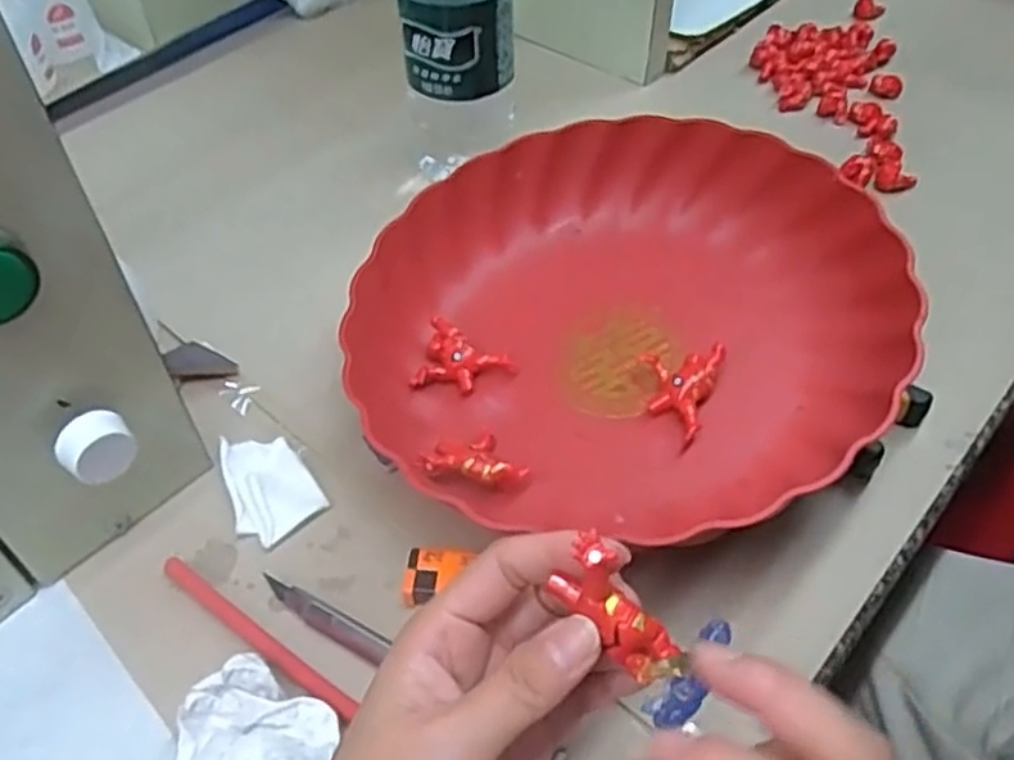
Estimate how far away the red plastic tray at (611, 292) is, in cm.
39.6
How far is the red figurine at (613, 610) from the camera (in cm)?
24.8
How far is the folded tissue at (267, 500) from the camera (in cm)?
37.8
